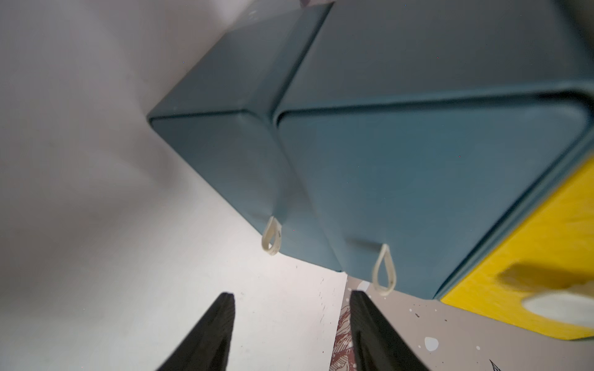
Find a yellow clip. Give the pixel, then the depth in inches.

I can't tell, because I don't see any yellow clip.

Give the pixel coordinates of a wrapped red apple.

I don't see any wrapped red apple in this image.

Point to any drawer, then give the depth in inches.

(418, 192), 3 inches

